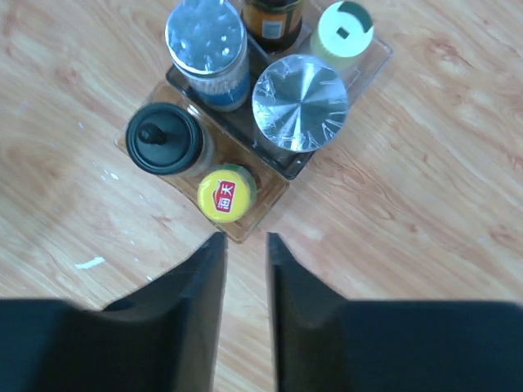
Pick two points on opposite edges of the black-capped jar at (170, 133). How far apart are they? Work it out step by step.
Physical span ≈ 5.9 cm
Edge pixels: (170, 104), (170, 175)
Apparent span = 175 − 104 = 71 px
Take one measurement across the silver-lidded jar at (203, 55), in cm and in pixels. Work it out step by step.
Physical span ≈ 5.4 cm
Edge pixels: (171, 58), (246, 52)
Apparent span = √((246 − 171)² + (58 − 52)²) = 75 px
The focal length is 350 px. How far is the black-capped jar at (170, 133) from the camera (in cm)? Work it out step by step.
Depth = focal length × physical span ÷ apparent span = 350 × 5.9 ÷ 71 = 29.1 cm
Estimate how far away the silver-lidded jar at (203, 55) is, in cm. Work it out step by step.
Depth = focal length × physical span ÷ apparent span = 350 × 5.4 ÷ 75 = 25.2 cm
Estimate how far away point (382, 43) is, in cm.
39.9
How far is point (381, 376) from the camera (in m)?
0.03
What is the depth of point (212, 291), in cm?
9.8
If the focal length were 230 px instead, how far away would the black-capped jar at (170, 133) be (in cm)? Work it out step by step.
Depth = focal length × physical span ÷ apparent span = 230 × 5.9 ÷ 71 = 19.1 cm
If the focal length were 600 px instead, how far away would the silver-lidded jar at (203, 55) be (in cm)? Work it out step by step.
Depth = focal length × physical span ÷ apparent span = 600 × 5.4 ÷ 75 = 43.2 cm
